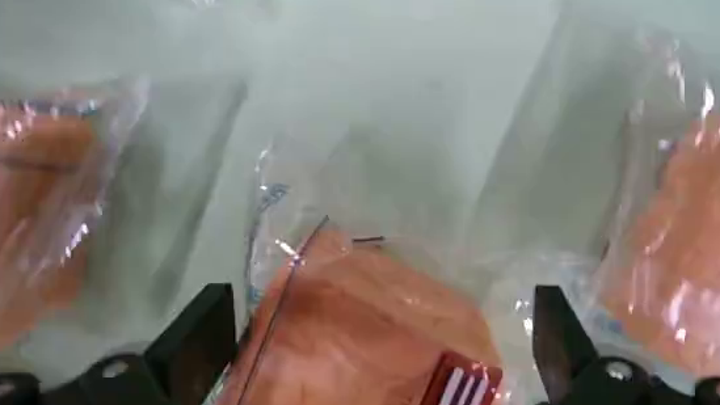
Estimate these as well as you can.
For the fingers to point straight at the red label, how much horizontal and vertical travel is needed? 20 millimeters right and 15 millimeters down.
